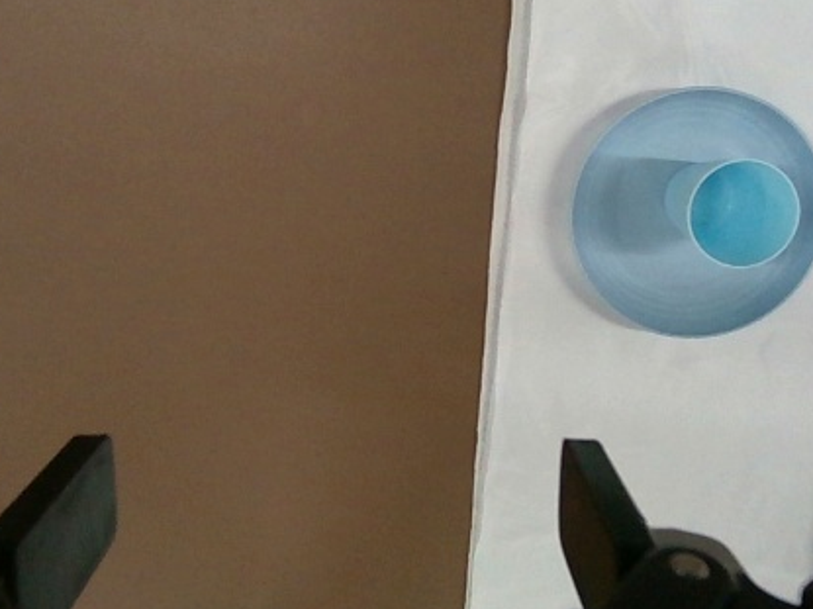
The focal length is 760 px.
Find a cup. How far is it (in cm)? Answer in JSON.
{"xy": [741, 212], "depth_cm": 56.5}
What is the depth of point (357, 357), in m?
0.634
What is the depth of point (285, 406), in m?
0.642
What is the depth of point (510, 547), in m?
0.646
